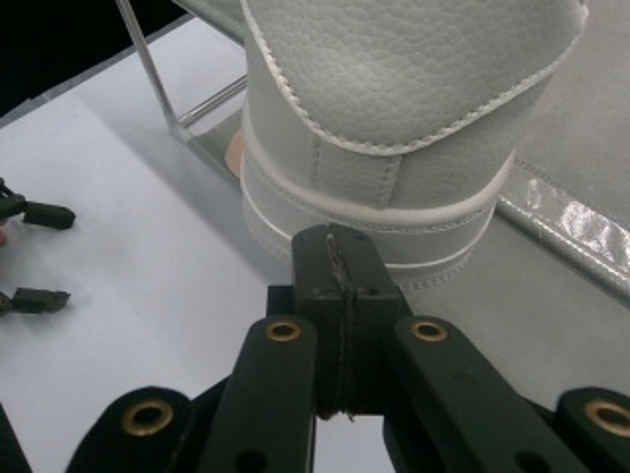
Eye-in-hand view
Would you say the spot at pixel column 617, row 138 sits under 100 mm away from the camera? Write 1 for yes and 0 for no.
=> 0
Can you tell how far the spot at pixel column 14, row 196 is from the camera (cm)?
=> About 35.5 cm from the camera.
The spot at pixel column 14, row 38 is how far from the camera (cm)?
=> About 115.6 cm from the camera.
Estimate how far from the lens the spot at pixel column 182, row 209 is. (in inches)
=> About 15.6 in.
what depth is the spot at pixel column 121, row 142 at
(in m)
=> 0.442 m, roughly.
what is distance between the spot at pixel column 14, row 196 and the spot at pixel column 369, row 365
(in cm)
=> I'd say 39.0 cm.
